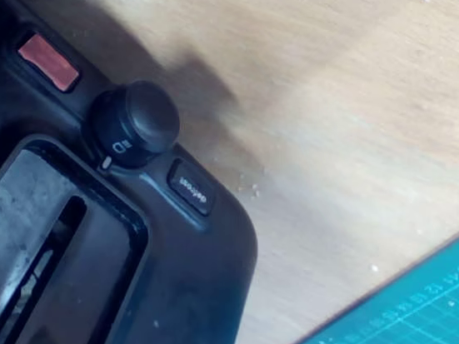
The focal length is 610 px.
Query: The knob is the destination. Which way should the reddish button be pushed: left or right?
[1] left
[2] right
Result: 2
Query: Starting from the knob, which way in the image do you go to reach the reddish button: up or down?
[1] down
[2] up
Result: 2
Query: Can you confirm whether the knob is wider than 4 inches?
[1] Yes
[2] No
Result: 2
